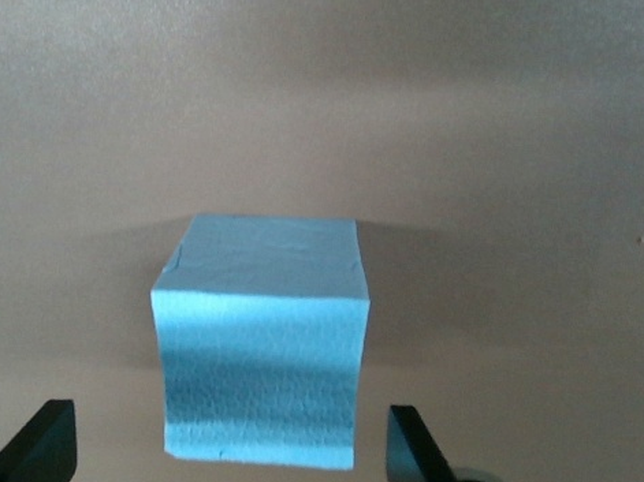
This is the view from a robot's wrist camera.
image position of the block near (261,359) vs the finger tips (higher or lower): higher
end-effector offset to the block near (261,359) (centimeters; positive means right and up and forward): (0.9, 3.1, -2.1)
